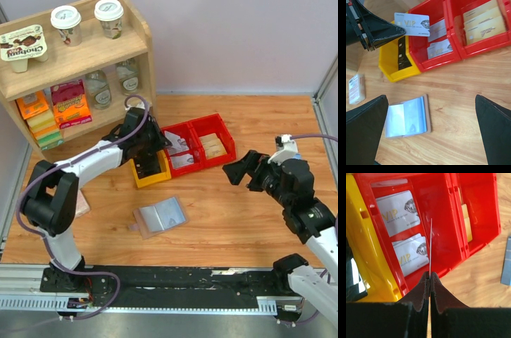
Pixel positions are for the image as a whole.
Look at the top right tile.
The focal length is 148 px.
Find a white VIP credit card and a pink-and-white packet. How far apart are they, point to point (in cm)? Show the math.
White VIP credit card: pixel (411, 24), depth ≈ 36.1 cm
Pink-and-white packet: pixel (356, 88), depth ≈ 57.3 cm
Gap in the image plane ≈ 29.6 cm
Depth gap = 57.3 - 36.1 = 21.2 cm
Total distance = sqrt(gap in the image plane^2 + depth gap^2) = sqrt(29.6^2 + 21.2^2) = 36.4 cm
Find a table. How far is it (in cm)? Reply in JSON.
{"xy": [431, 98], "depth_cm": 40.5}
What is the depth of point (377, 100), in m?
0.125
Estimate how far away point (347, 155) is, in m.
0.080
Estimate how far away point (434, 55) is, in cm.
42.5
